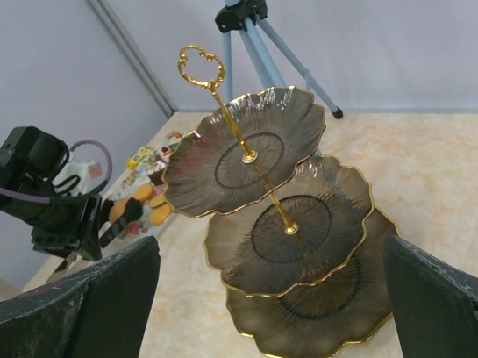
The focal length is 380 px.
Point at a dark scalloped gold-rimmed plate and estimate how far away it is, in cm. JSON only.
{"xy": [217, 184], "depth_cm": 36.2}
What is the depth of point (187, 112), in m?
0.999
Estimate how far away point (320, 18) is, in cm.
67.4
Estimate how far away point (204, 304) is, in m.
0.571
